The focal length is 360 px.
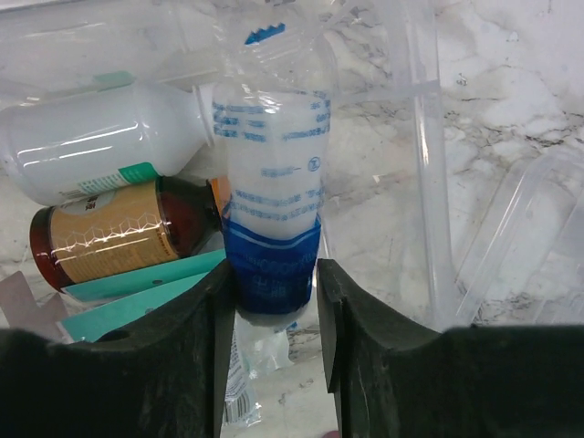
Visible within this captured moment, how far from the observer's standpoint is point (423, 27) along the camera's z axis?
20.5cm

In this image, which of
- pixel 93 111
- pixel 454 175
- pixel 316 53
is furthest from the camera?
pixel 454 175

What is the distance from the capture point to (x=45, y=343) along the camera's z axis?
3.6 cm

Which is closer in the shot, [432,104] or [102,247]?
[102,247]

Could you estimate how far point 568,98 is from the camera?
233mm

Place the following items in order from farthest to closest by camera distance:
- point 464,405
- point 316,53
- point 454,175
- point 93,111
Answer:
point 454,175 → point 316,53 → point 93,111 → point 464,405

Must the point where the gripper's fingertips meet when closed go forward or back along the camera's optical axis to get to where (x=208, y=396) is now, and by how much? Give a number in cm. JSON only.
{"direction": "back", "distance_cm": 5.8}

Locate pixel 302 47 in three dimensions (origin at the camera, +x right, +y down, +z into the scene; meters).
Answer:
(0.005, -0.095, 0.196)

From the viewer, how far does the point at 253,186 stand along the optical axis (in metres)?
0.114

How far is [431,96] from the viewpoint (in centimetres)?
21.6

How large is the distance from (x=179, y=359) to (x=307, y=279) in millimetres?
72

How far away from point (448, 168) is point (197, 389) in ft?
0.677

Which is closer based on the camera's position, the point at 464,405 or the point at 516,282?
the point at 464,405

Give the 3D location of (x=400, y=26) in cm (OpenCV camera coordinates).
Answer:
(6.0, -11.0, 20.2)

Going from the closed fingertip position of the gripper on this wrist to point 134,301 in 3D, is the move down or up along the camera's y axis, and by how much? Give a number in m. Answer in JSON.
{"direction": "down", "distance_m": 0.020}

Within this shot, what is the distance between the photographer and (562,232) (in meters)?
0.261

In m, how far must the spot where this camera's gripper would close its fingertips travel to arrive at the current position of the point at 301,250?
0.026

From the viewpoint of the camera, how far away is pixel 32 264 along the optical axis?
20.0 centimetres

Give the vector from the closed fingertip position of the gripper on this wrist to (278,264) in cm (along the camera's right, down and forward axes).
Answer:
(0.2, -0.3, -2.4)

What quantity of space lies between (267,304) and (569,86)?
0.245 meters

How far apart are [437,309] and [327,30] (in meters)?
0.200

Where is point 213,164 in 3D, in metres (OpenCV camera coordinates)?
(-0.046, -0.032, 0.203)

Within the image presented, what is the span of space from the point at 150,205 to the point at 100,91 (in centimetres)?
5.3

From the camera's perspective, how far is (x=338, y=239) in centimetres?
23.0

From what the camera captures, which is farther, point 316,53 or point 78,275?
point 316,53

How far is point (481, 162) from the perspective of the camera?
23.4cm

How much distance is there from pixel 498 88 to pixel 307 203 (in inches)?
7.02
